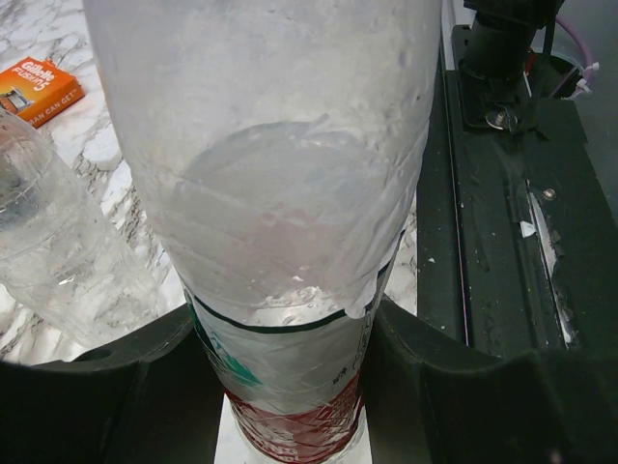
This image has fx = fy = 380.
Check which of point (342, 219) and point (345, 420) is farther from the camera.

Point (345, 420).

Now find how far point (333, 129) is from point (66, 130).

0.484 meters.

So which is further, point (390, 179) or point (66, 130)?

Point (66, 130).

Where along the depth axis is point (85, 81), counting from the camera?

0.488 meters.

